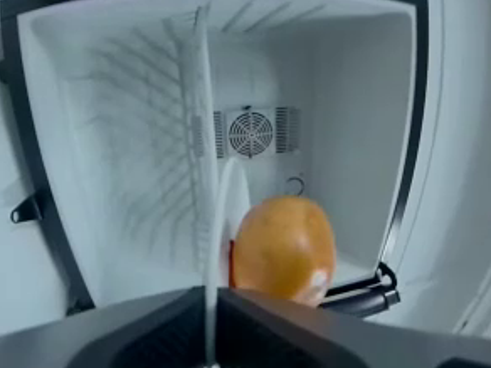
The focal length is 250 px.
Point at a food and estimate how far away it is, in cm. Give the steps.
Position in the image: (279, 247)
Opposite edges: (236, 236), (335, 258)
Span in the image = √((335 − 236)² + (258 − 236)²) = 101 px
Actual span ≈ 5.9 cm
Distance from the camera = focal length × actual span ÷ span in the image = 250 × 5.9 ÷ 101 = 14.6 cm
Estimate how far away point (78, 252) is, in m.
0.275
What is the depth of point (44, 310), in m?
0.250
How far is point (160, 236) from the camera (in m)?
0.462
